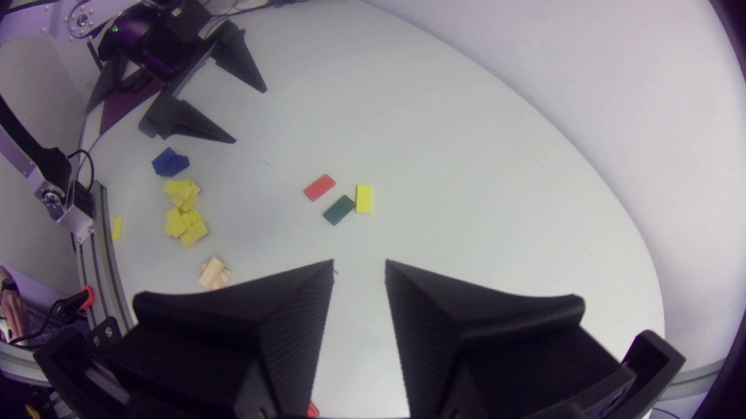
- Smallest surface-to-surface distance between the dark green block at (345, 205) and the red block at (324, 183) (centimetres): 2.3 centimeters
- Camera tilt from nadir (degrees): 27 degrees
